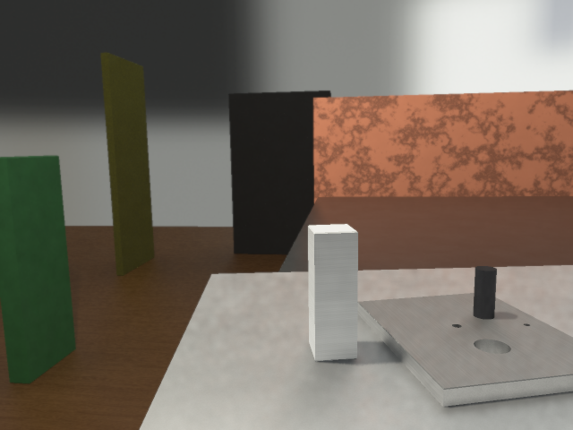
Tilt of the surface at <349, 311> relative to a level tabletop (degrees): 90
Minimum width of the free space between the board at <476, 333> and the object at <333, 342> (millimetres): 26
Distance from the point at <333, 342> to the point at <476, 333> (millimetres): 105
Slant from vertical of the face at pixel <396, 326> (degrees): 90
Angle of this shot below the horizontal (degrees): 8
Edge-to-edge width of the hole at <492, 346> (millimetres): 23
